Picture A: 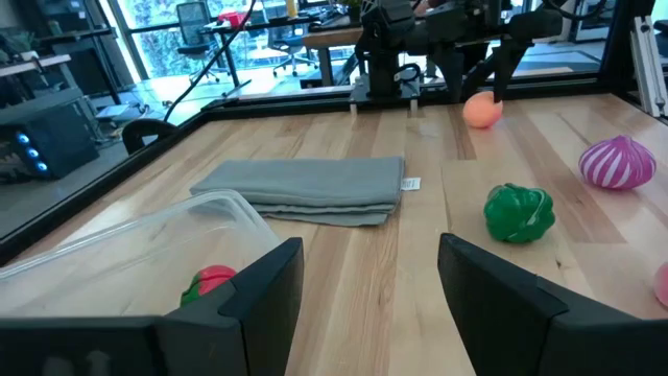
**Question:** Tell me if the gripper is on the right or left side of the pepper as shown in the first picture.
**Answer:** left

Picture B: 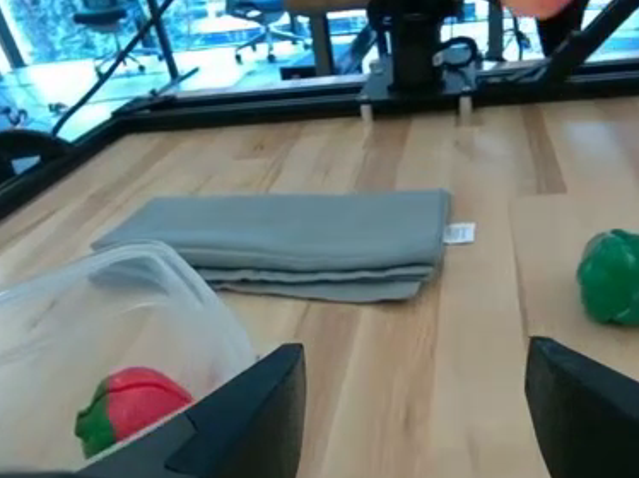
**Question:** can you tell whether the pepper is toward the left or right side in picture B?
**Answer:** left

